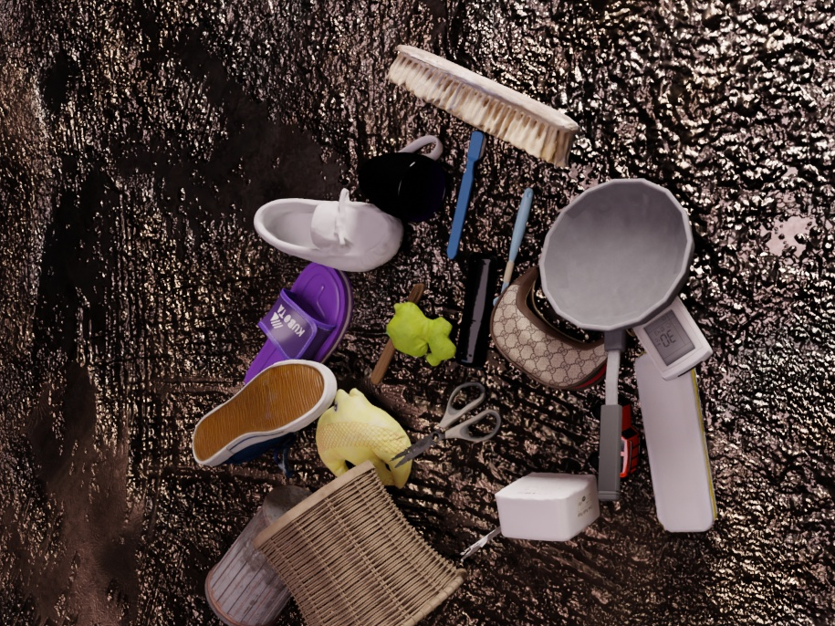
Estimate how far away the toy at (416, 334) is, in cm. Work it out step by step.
Opposite edges: (389, 321), (456, 351)
True size across the line of sight ≈ 9.8 cm
Apparent size = sqrt((456 - 389)^2 + (351 - 321)^2) = 73 px
Focal length ≈ 840 px
Depth = focal length * true size / apparent size = 840 * 9.8 / 73 = 112.8 cm
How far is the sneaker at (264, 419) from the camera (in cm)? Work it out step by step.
Opposite edges: (200, 465), (325, 365)
True size across the line of sight ≈ 23.6 cm
Apparent size = sqrt((325 - 200)^2 + (465 - 365)^2) = 160 px
Depth = focal length * true size / apparent size = 840 * 23.6 / 160 = 123.9 cm
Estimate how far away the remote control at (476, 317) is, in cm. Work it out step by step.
Opposite edges: (485, 255), (469, 366)
True size across the line of sight ≈ 14.4 cm
Apparent size = sqrt((485 - 469)^2 + (366 - 255)^2) = 112 px
Depth = focal length * true size / apparent size = 840 * 14.4 / 112 = 108.0 cm
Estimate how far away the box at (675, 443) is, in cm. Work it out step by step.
Opposite edges: (648, 354), (676, 532)
True size across the line of sight ≈ 20.5 cm
Apparent size = sqrt((676 - 648)^2 + (532 - 354)^2) = 180 px
Depth = focal length * true size / apparent size = 840 * 20.5 / 180 = 95.7 cm
